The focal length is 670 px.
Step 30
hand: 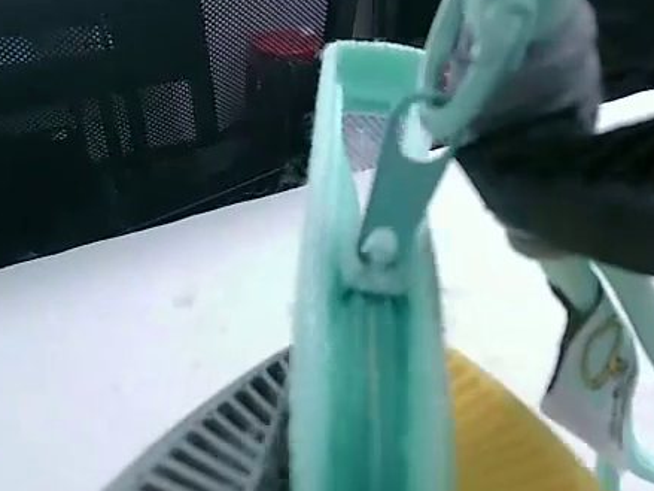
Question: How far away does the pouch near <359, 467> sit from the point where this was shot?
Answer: The pouch near <359, 467> sits about 0.093 meters away.

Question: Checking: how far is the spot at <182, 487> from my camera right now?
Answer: Approximately 0.097 meters.

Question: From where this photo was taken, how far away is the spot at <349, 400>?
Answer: Estimated at 0.095 meters.

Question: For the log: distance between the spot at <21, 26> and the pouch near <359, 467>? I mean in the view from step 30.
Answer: Just about 0.488 meters.

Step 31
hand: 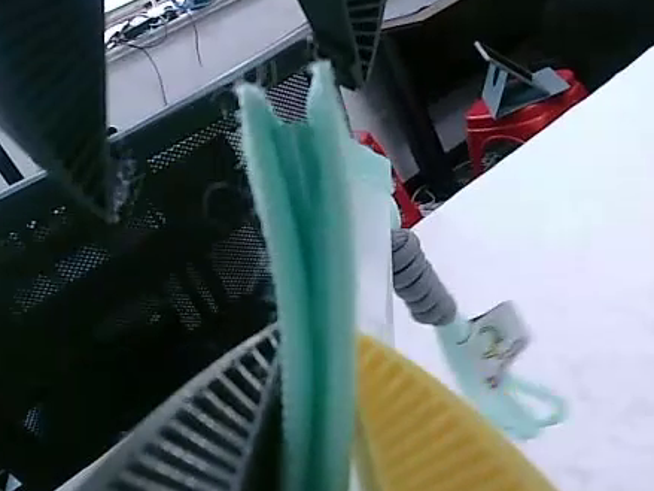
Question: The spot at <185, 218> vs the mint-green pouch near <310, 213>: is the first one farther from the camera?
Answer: yes

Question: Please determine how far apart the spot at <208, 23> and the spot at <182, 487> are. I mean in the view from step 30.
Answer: Best guess: 0.512 meters.

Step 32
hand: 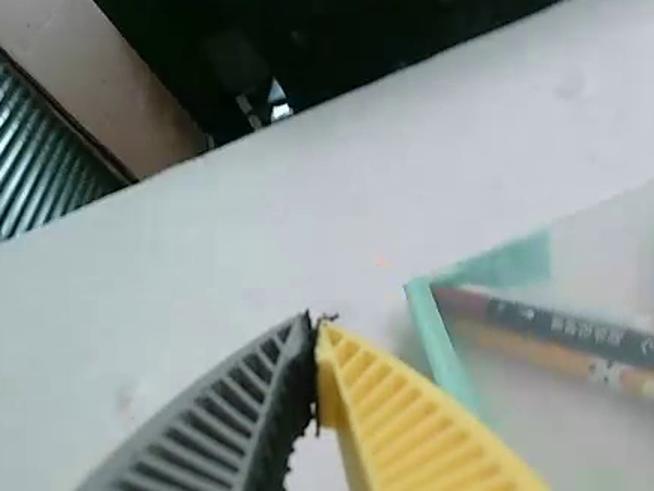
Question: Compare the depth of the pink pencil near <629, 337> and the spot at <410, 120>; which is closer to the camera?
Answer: Pretty sure it's the pink pencil near <629, 337>.

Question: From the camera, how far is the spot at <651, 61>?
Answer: 0.379 meters, roughly.

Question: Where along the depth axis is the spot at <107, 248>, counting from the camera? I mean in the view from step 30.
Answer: It's about 0.524 meters away.

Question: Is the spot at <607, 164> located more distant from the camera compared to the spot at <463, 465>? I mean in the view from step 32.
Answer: yes

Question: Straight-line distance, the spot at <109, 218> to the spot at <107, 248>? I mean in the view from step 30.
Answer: Close to 0.139 meters.

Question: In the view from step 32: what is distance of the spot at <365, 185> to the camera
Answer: It's 0.416 meters away.

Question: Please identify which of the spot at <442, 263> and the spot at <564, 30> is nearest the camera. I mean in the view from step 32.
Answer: That would be the spot at <442, 263>.

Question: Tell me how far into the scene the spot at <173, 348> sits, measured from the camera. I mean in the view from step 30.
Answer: I'd say 0.417 meters.

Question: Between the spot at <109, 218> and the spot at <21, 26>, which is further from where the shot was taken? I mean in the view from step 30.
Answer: That would be the spot at <109, 218>.

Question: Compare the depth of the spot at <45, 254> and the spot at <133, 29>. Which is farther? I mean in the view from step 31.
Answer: It would be the spot at <133, 29>.

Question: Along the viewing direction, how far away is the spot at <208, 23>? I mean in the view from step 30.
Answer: The camera is 0.554 meters from the spot at <208, 23>.

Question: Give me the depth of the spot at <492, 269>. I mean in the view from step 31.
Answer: Close to 0.469 meters.

